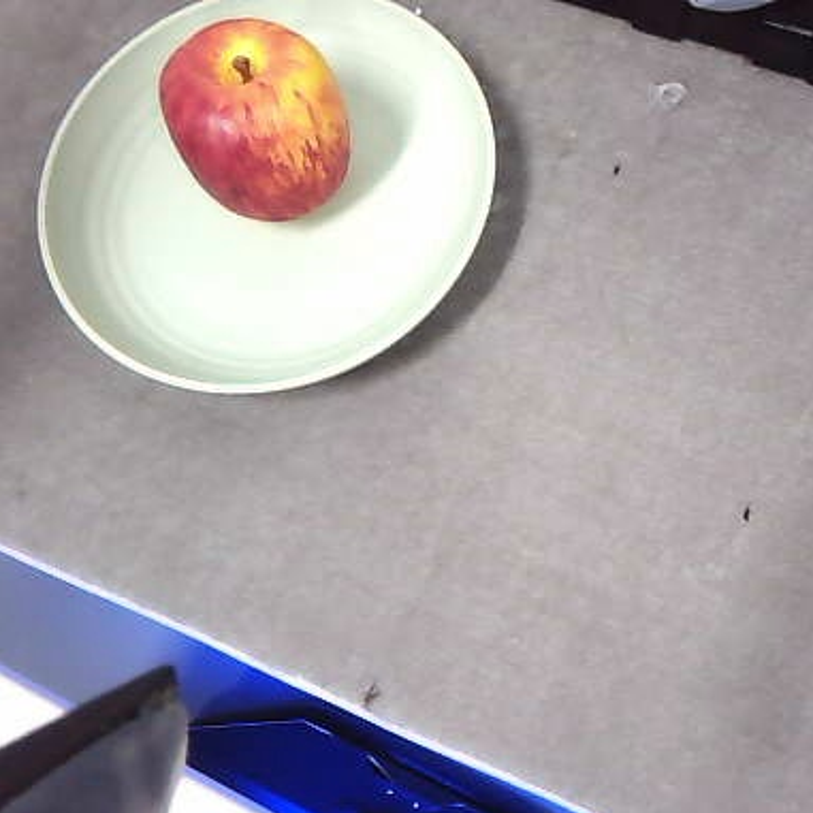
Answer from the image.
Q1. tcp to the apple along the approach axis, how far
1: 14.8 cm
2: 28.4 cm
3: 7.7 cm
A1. 2

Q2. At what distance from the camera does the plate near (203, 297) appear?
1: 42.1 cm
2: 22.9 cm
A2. 1

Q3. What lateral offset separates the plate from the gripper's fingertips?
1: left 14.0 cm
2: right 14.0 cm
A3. 1

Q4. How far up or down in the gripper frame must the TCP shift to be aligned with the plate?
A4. up 0.6 cm

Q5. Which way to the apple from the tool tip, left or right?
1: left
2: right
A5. 1

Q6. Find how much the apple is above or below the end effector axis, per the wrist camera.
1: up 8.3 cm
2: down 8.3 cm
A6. 1

